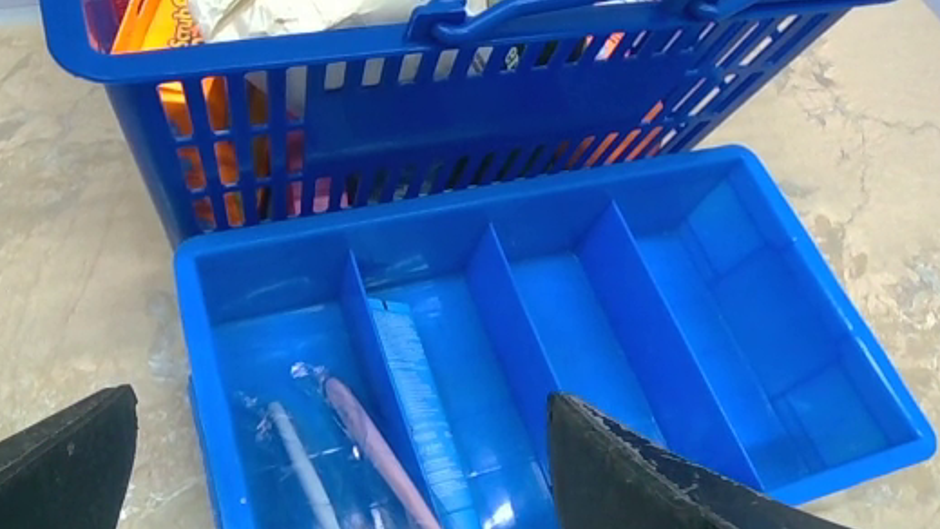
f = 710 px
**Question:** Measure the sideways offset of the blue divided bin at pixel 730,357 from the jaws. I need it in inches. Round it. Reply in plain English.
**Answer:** To line the gripper up with the blue divided bin at pixel 730,357, it needs to move 9 inches to the right.

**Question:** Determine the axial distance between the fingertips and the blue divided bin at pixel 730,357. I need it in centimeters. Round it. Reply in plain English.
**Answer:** The blue divided bin at pixel 730,357 lies ahead of the gripper tips, along the gripper axis, by 19 centimeters.

